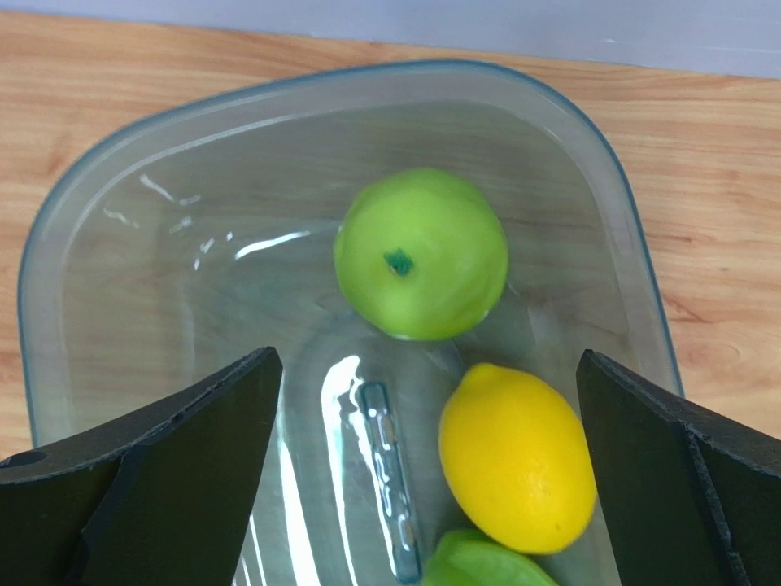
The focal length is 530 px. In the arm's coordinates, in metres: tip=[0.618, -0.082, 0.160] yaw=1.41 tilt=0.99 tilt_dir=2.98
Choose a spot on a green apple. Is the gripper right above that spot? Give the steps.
Green apple: pixel (419, 242)
Going straight down, the gripper lands at: (431, 361)
Offset right in the image ≈ -0.005 m
Offset up in the image ≈ 0.049 m
Image right, in the arm's axes = (cos(yaw), sin(yaw)) = (cos(1.41), sin(1.41)) = (0.160, 0.987)
Image up, in the arm's axes = (-sin(yaw), cos(yaw)) = (-0.987, 0.160)
Move = offset right × image right + offset up × image up = -0.005 × (0.160, 0.987) + 0.049 × (-0.987, 0.160) = (-0.049, 0.003) m
Target = tip + move = (0.618, -0.082) + (-0.049, 0.003) = (0.569, -0.079) m
Length of the move = √((-0.049)² + 0.003²) = 0.049 m
Lined up (within 0.02 m)? 0.049 ≥ 0.02, so no
